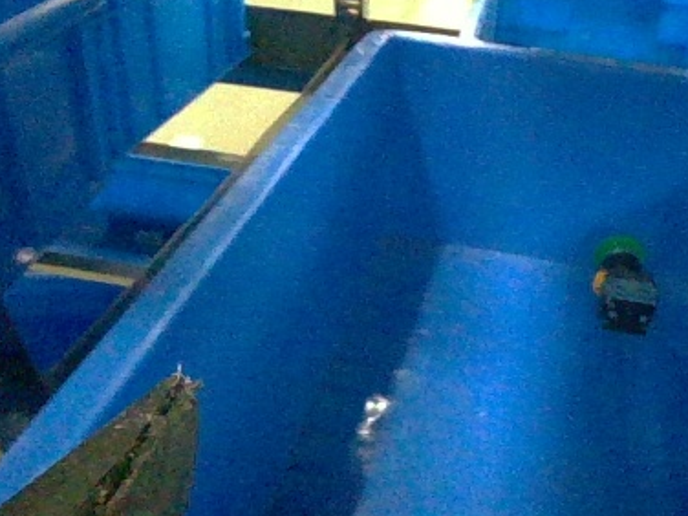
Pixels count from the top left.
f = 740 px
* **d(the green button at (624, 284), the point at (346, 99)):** 247 millimeters
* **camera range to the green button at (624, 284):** 517 millimeters
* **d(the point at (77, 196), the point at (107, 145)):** 65 millimeters
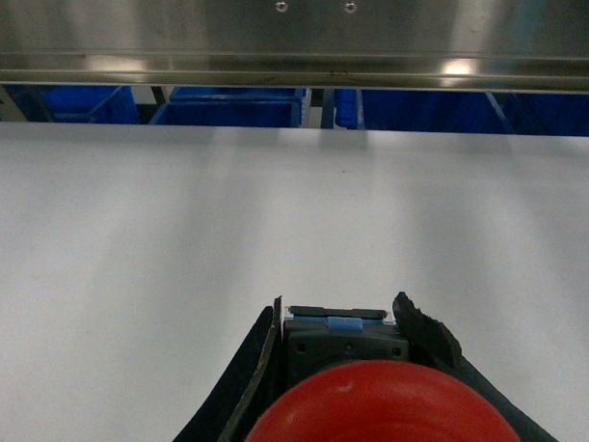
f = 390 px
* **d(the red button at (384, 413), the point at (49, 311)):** 358 millimeters
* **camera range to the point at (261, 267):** 352 millimeters
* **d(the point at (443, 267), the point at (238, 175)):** 231 millimeters
